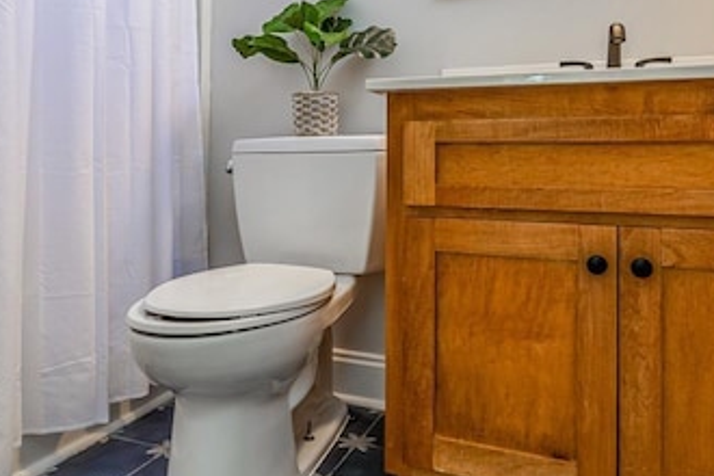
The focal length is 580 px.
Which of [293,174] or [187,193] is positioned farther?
[187,193]

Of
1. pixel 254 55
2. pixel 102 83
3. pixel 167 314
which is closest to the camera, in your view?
pixel 167 314

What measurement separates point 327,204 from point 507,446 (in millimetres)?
674

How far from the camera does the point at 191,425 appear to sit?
45.9 inches

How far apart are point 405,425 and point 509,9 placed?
1.06m

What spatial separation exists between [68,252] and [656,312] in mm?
1139

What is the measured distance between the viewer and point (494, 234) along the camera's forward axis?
1008 mm

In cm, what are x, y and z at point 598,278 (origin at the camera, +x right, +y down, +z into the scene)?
(39, 6, 94)

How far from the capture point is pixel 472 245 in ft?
3.36

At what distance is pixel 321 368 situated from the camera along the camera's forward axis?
5.21 feet

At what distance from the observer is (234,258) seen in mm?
1901

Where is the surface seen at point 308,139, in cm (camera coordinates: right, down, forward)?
(-12, -25, 142)

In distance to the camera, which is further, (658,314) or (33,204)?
(33,204)

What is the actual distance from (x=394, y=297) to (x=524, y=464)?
350mm

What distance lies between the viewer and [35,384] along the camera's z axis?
1.24 metres

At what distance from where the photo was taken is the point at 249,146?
4.85ft

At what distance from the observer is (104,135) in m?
1.37

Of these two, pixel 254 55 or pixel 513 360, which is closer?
pixel 513 360

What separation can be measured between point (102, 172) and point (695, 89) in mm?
1203

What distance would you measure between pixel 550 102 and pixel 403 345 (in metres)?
0.50

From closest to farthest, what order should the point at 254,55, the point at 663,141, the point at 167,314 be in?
the point at 663,141 → the point at 167,314 → the point at 254,55

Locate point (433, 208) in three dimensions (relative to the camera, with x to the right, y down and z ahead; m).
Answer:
(0.14, -0.06, 1.05)

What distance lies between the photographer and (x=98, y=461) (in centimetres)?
143
